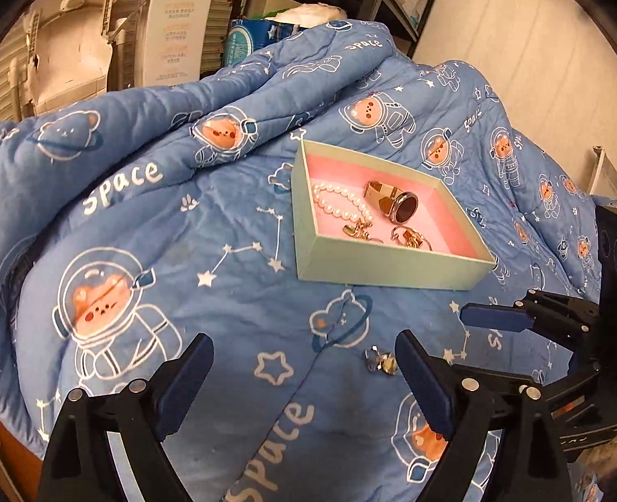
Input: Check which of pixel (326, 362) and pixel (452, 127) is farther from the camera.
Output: pixel (452, 127)
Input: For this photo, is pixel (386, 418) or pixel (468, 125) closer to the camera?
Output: pixel (386, 418)
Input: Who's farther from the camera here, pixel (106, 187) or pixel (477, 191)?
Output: pixel (477, 191)
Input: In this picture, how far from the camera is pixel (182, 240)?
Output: 0.170 m
